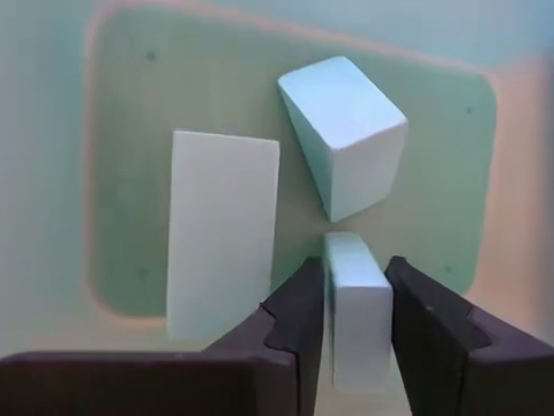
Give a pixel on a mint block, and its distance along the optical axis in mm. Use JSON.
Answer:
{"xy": [358, 303], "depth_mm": 87}

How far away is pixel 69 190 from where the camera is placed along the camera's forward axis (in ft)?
0.409

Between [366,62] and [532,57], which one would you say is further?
[532,57]

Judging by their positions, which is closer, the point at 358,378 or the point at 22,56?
the point at 358,378

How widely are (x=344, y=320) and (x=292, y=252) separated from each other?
0.061 m

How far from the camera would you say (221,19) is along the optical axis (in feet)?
0.429

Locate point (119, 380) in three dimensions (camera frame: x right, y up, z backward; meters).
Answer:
(-0.015, -0.017, -0.037)

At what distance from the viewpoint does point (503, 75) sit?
0.170 metres

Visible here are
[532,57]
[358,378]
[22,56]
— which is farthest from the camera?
[532,57]

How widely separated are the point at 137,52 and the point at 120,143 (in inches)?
1.17

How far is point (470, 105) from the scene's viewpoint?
6.57 inches

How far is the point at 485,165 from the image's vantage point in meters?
0.173

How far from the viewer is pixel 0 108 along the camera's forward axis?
0.117m

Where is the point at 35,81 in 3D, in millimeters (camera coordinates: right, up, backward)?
(-72, 38, -119)

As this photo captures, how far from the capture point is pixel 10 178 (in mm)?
120

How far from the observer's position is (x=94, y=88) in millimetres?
123

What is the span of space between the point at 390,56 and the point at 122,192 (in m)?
0.116

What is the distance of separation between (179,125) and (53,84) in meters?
0.037
